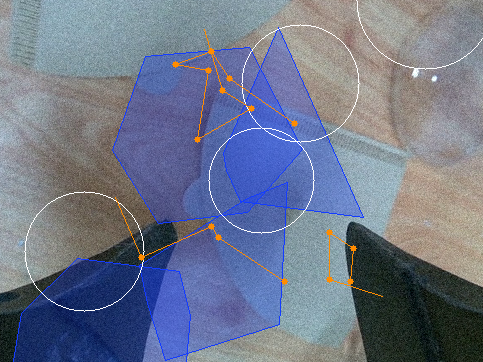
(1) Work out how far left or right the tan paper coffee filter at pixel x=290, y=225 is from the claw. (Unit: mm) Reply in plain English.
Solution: Just about 17 millimetres to the right.
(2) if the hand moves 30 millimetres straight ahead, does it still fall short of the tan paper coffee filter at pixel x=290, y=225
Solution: no
